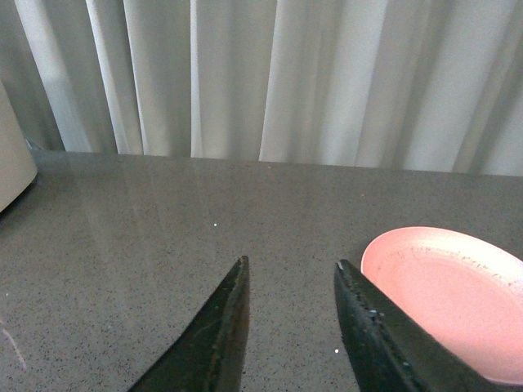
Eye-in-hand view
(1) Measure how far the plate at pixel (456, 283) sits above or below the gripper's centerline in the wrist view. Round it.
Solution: 0.23 m down
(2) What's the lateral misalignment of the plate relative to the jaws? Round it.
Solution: 0.24 m right
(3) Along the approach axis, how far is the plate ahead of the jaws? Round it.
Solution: 0.23 m
